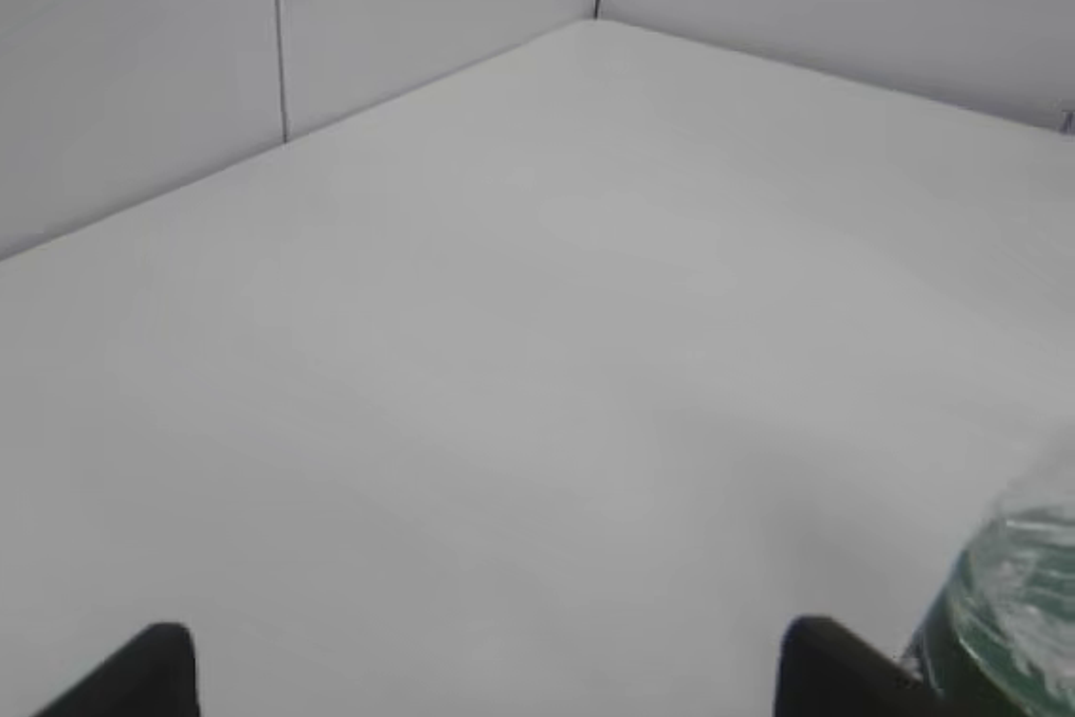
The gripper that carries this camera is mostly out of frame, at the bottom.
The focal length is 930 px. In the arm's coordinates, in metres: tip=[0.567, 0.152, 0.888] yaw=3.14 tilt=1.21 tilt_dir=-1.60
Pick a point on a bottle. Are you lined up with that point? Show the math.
Bottle: at (992, 645)
Going straight down, the gripper lands: below the image
Error right in the image ≈ 0.116 m
Error up in the image ≈ 0.055 m
Image right, in the arm's axes = (cos(yaw), sin(yaw)) = (cos(3.14), sin(3.14)) = (-1.000, 0.002)
Image up, in the arm's axes = (-sin(yaw), cos(yaw)) = (-0.002, -1.000)
Move = error right × image right + error up × image up = 0.116 × (-1.000, 0.002) + 0.055 × (-0.002, -1.000) = (-0.116, -0.055) m
Goal = tip + move = (0.567, 0.152) + (-0.116, -0.055) = (0.451, 0.097) m
Length of the move = √((-0.116)² + (-0.055)²) = 0.128 m
Lined up (within 0.02 m)? 0.128 ≥ 0.02, so no
